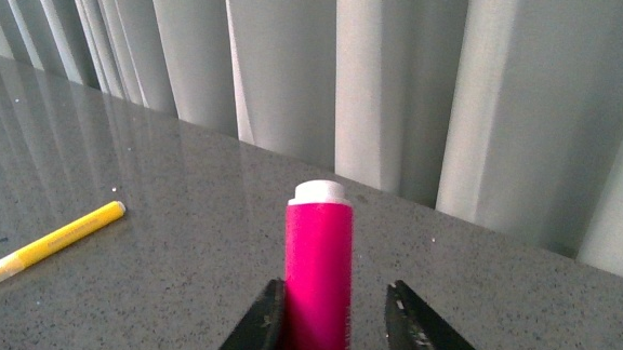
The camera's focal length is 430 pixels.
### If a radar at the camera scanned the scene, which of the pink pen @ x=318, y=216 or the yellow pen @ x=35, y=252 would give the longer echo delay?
the yellow pen

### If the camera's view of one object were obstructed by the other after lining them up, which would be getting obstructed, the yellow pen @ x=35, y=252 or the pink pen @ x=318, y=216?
the yellow pen

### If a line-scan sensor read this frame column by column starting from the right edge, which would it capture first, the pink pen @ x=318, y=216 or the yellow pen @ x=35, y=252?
the pink pen

